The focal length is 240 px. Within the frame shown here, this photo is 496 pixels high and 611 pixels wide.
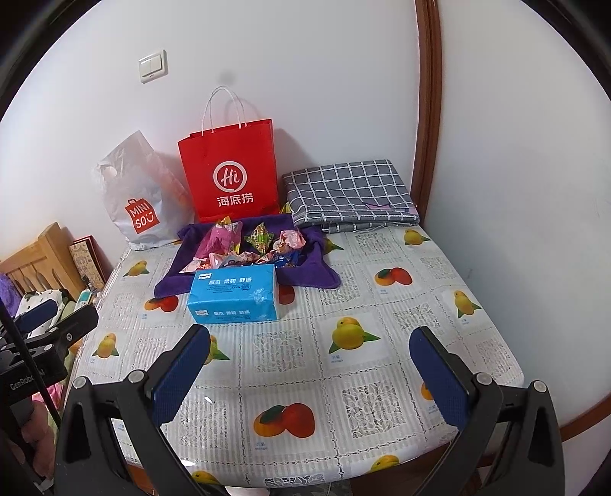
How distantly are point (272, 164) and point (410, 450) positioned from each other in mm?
618

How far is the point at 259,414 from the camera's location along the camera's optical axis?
0.886 feet

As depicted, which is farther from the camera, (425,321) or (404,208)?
(404,208)

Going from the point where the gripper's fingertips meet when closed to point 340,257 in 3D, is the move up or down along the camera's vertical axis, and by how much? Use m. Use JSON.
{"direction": "up", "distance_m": 0.041}

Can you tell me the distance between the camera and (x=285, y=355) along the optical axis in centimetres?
34.3

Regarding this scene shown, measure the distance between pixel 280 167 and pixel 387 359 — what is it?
1.904 feet

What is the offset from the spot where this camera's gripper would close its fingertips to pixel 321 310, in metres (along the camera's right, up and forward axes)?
(0.018, -0.055, 0.283)

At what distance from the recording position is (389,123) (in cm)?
60.8

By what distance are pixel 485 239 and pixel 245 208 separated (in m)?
0.647

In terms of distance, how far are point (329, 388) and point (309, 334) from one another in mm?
101

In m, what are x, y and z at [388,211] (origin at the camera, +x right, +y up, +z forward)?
(0.204, 0.127, 0.585)

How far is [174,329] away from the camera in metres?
0.376

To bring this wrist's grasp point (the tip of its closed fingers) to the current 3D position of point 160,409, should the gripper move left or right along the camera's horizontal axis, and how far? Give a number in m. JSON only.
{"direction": "left", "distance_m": 0.054}

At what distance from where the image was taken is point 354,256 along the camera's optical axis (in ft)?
1.723

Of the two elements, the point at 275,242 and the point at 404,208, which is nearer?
the point at 275,242

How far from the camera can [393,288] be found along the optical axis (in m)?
0.443

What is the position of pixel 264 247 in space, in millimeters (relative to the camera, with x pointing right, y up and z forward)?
(-101, 27, 510)

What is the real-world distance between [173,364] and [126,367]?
396 mm

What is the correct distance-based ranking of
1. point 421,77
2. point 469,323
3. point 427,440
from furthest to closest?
point 421,77, point 469,323, point 427,440

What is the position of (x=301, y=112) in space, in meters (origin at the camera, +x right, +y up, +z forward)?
(-0.024, 0.409, 0.563)

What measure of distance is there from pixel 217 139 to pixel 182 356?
52.0 cm

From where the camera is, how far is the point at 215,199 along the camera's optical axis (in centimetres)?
56.1

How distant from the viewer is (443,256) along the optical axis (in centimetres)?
51.2

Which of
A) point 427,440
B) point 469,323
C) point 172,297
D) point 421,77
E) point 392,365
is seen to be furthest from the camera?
point 421,77

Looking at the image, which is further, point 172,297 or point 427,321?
point 172,297

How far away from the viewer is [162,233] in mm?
554

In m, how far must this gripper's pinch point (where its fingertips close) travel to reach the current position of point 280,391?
0.232
